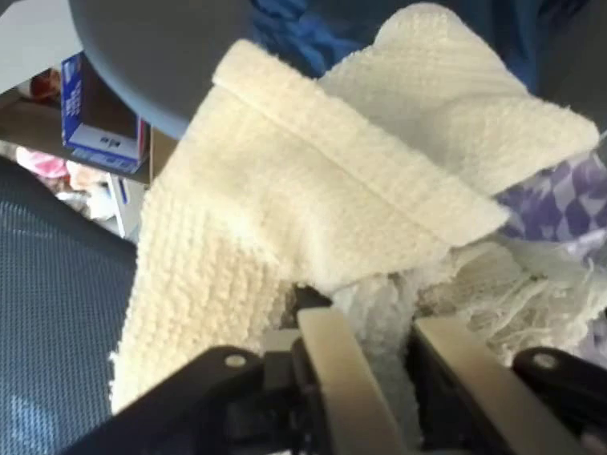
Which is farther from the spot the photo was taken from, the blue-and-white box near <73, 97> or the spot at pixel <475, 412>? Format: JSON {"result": "blue-and-white box near <73, 97>"}
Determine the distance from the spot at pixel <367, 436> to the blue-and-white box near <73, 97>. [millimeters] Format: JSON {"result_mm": 1210}
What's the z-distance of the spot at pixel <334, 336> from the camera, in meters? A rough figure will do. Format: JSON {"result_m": 0.12}
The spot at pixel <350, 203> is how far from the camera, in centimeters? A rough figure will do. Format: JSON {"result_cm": 14}
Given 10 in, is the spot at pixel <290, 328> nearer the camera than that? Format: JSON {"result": true}
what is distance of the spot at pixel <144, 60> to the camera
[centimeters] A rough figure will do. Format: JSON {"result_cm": 52}
